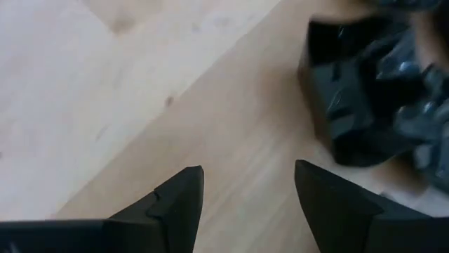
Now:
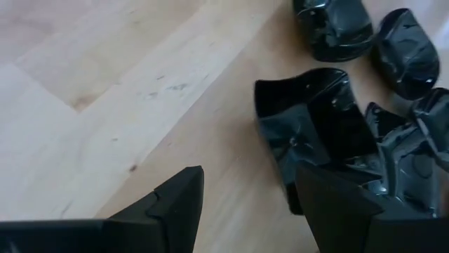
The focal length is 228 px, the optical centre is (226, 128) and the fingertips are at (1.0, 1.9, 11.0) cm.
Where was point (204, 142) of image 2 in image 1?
[243, 87]
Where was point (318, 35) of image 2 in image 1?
out of view
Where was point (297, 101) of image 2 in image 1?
[349, 51]
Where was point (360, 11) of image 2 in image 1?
out of view
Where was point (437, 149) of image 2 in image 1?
out of view
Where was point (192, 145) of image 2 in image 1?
[230, 88]
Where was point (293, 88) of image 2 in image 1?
[348, 36]
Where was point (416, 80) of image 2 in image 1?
out of view
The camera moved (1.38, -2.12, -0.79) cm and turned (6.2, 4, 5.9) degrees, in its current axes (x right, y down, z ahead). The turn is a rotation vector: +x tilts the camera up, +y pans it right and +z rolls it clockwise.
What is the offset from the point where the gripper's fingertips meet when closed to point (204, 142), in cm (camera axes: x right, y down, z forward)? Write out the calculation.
Same point in image 1: (243, 87)
Lens distortion: small
With the camera's turn undone = (243, 87) rotated by (-6.2, -4, -5.9) degrees = (224, 111)
Parallax in y = 111 − 142 = -31 px
Pixels from centre = 111 − 128 = -17 px
Depth = (focal length × move down − pixels from centre × move ahead) ÷ parallax = (228 × (-2.12) − (-17) × (-0.79)) ÷ (-31) = (-483.36 − 13.43) ÷ (-31) = -496.79 ÷ (-31) = 16.0 cm
Right of the camera = (x − centre x) × depth ÷ focal length = (204 − 226) × 16.0 ÷ 228 = -1.5 cm
Down from the camera = (y − centre y) × depth ÷ focal length = (142 − 128) × 16.0 ÷ 228 = 1.0 cm
From the fingertips = (right, down, depth) − fingertips = (-1.5, 1.0, 16.0) − (1.0, 1.9, 11.0) = (-2.5, -0.9, 5.0) cm
Between the fingers? no
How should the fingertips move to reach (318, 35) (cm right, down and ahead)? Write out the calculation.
Same point in image 1: out of view, so can't triangulate
Depth by eye ≈ 18.2 cm
Right of the camera = (x − centre x) × depth ÷ focal length = (318 − 226) × 18.2 ÷ 228 = 7.3 cm
Down from the camera = (y − centre y) × depth ÷ focal length = (35 − 128) × 18.2 ÷ 228 = -7.4 cm
From the fingertips = (right, down, depth) − fingertips = (7.3, -7.4, 18.2) − (1.0, 1.9, 11.0) = (6.3, -9.3, 7.2) cm
Between the fingers? no
